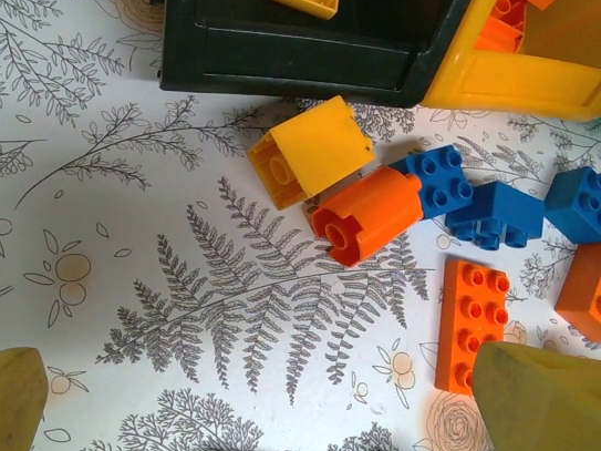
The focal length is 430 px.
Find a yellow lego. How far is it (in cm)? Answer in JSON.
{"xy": [314, 150], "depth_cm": 17.6}
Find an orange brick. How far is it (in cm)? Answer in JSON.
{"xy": [474, 316], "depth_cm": 21.0}
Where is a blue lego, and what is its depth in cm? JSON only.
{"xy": [572, 203], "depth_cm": 23.7}
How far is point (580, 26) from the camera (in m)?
0.238
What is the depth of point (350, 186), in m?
0.193
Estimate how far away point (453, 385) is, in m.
0.202
